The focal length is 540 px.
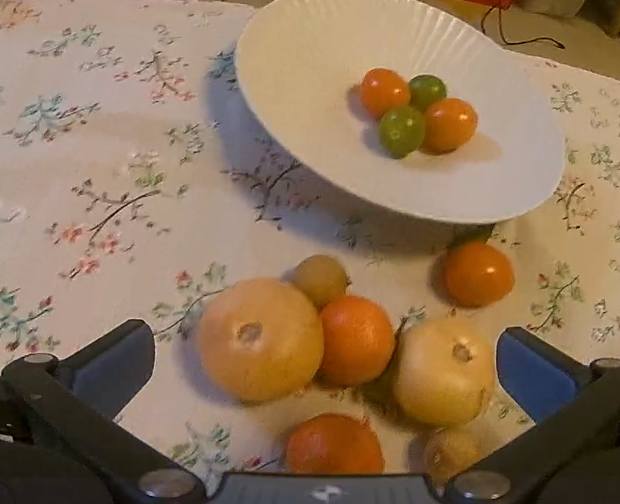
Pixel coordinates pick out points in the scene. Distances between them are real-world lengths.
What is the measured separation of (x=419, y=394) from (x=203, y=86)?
22.8cm

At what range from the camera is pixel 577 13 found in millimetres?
1223

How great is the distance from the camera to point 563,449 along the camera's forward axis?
0.065 metres

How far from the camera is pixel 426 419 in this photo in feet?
0.724

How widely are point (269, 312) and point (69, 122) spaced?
173 mm

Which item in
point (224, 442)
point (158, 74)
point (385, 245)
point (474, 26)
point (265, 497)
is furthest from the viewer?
point (474, 26)

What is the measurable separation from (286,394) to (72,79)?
0.768 ft

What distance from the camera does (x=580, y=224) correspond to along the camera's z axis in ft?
1.083

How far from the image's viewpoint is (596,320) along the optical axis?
285 millimetres

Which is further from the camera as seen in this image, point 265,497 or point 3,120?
point 3,120

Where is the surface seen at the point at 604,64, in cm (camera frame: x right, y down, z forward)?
(74.8, -46.1, 114.3)

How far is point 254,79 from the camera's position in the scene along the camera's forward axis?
28.5 cm

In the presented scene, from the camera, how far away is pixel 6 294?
0.222m

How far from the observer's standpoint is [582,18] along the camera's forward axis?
126.9 cm

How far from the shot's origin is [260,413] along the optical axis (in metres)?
0.225

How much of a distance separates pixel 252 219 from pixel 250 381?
102 millimetres

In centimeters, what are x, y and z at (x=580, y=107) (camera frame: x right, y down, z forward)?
(23.6, -12.3, 41.2)

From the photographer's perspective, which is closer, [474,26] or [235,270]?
[235,270]

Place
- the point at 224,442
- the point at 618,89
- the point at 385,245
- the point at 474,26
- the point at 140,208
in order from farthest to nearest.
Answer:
the point at 474,26
the point at 618,89
the point at 385,245
the point at 140,208
the point at 224,442

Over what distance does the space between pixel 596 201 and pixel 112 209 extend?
1.047 ft

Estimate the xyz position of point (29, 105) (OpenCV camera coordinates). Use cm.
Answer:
(-17.1, -8.5, 28.3)

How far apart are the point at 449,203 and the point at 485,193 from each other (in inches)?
1.20

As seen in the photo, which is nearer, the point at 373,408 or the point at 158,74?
the point at 373,408
